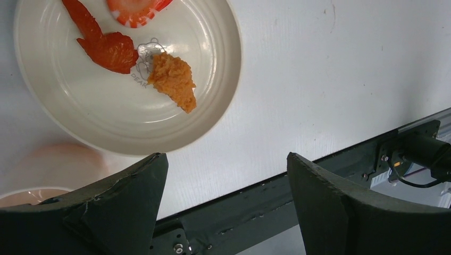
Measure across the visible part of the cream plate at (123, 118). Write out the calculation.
True span ≈ 19.3 cm
Edges: (24, 77), (238, 77)
Span in pixels = 238 - 24 = 214 px
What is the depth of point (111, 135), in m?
0.239
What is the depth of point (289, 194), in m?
0.405
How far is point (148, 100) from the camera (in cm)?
24.8
